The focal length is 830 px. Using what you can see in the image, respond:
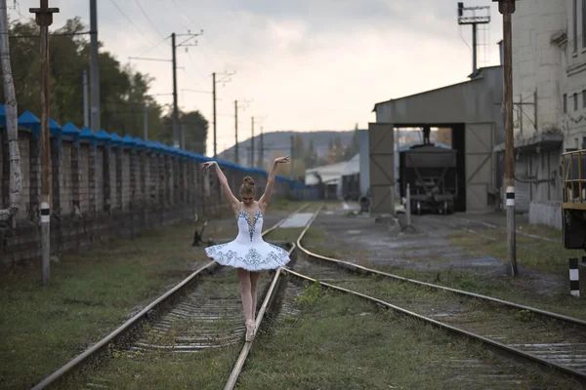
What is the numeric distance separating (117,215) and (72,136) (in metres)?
5.77

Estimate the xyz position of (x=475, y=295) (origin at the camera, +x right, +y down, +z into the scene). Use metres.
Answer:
(2.85, 1.58, 13.05)

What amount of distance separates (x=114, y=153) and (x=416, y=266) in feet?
48.5

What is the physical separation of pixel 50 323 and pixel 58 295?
9.58 feet

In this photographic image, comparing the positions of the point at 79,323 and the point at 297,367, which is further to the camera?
the point at 79,323

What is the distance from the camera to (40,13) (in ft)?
53.1

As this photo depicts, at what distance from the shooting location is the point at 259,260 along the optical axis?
952 centimetres

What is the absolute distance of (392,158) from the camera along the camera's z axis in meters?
46.3

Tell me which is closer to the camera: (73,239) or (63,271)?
(63,271)

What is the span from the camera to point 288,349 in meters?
9.53

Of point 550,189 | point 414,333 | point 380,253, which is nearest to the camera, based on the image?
point 414,333

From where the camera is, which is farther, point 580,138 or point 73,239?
point 580,138

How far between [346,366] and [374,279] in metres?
8.32

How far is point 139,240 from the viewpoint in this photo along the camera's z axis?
98.9 ft

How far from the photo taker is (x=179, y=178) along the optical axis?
45.6 m

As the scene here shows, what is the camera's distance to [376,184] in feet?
153

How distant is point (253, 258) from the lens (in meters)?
9.52

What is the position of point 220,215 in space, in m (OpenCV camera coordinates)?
(-4.71, 1.36, 53.97)

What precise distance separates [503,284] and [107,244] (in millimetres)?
15450

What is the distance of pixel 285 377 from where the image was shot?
26.0ft

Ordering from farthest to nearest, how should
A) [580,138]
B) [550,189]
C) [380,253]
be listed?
[550,189], [580,138], [380,253]

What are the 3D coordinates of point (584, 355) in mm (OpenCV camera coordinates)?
(3045, 1678, 8703)

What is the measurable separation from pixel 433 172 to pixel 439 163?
23.2 inches
